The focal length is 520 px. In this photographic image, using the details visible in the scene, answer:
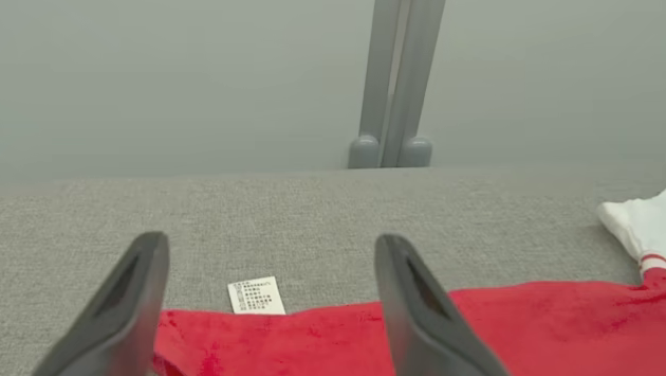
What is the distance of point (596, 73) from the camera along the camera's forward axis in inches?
27.55

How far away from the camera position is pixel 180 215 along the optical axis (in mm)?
323

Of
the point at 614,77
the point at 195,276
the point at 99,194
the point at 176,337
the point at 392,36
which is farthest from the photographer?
the point at 614,77

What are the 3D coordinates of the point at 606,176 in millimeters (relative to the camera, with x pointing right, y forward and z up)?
(199, 411, 8)

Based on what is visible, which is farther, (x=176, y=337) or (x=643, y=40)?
(x=643, y=40)

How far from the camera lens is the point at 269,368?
22.2 cm

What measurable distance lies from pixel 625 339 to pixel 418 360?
0.715 feet

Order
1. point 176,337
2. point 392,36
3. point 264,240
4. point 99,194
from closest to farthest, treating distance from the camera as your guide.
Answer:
point 176,337 → point 264,240 → point 99,194 → point 392,36

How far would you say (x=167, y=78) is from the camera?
0.610 meters

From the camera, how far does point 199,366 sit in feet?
0.689

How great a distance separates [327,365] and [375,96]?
0.492 metres

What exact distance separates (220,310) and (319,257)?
6.8 cm

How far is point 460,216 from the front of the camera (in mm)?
343

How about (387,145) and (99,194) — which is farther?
(387,145)

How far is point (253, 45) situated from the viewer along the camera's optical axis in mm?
610

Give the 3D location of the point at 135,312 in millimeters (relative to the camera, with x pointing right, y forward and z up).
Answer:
(-31, 78, -20)

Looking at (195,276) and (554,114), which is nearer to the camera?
(195,276)

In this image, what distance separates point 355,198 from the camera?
14.00 inches

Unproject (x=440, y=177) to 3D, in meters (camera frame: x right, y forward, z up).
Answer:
(0.078, 0.396, 0.008)

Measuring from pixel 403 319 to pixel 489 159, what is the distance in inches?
27.30

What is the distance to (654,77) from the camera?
71.8 cm

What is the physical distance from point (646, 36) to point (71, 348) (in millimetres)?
767

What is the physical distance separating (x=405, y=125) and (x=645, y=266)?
1.402 ft
